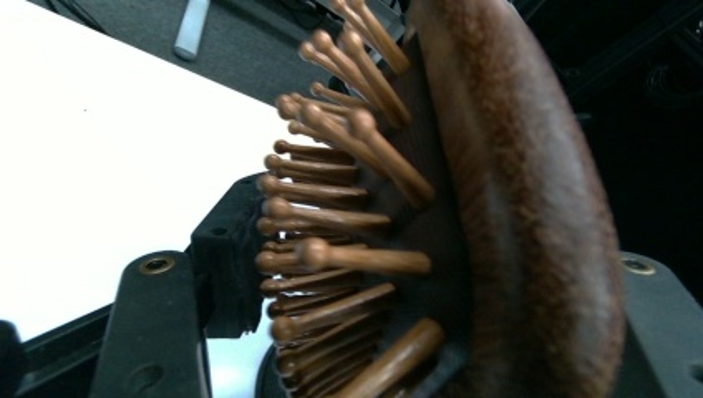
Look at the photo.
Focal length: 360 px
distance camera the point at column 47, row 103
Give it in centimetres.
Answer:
~20.7 centimetres
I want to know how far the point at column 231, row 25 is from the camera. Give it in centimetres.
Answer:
~139.5 centimetres
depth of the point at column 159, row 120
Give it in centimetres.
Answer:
~26.5 centimetres
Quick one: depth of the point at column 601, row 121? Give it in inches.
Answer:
~46.3 inches
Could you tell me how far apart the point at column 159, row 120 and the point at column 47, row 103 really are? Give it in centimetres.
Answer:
~6.8 centimetres
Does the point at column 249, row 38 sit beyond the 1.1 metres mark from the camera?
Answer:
yes
